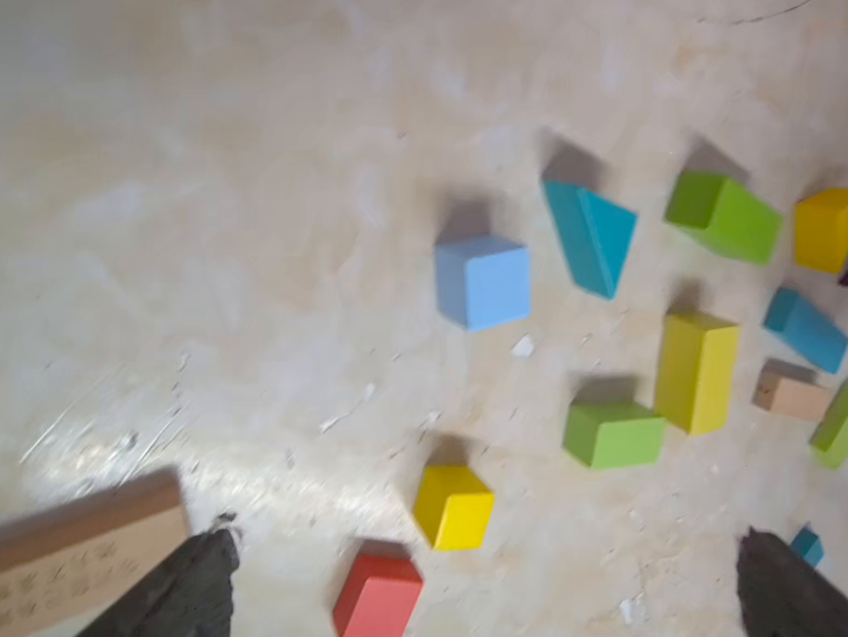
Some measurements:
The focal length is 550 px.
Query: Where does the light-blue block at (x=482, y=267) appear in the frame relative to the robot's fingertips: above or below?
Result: Above.
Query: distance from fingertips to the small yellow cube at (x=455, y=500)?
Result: Roughly 154 mm.
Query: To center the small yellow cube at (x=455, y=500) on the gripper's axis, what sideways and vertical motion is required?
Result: 8 mm left and 110 mm down.
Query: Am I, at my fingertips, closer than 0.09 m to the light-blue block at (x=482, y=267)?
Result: No
